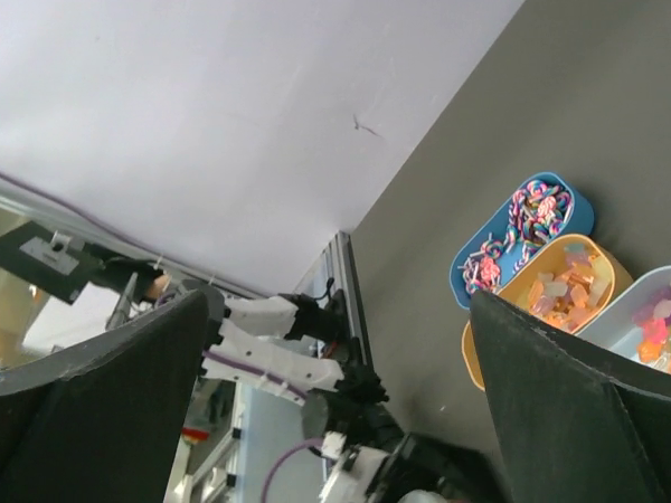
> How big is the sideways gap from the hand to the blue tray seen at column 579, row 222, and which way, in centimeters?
25.0 to the right
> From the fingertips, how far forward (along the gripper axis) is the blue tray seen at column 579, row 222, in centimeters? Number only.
23.1
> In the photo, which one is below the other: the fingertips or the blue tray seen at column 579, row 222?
the fingertips
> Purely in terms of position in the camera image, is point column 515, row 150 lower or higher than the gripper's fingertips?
higher
